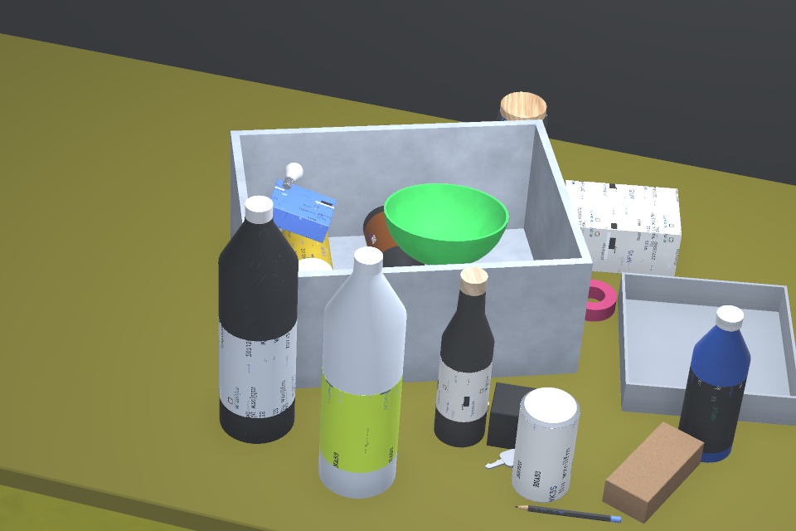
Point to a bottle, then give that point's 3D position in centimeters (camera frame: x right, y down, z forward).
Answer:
[716, 385], at (35.8, 13.5, 217.4)

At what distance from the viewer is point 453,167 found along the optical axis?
2.502 metres

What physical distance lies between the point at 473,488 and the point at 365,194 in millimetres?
484

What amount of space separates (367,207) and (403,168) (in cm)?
7.3

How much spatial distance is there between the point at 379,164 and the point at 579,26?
0.399m

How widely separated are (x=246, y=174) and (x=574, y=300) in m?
0.465

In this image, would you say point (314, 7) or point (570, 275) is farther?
point (314, 7)

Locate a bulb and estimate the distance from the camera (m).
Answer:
(292, 174), 2.424 m

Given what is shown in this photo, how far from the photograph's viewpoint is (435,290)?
7.374 feet

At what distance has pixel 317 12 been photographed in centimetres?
278.8

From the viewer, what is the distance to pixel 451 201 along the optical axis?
2.449 metres

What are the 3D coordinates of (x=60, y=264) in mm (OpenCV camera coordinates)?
(-431, -2, 2475)

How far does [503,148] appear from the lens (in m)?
2.495

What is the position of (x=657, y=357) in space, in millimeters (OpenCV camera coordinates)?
(321, 113, 2387)

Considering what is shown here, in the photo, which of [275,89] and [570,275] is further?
[275,89]

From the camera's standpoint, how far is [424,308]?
226.2 cm

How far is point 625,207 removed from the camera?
2516 millimetres

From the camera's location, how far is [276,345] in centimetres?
214.9
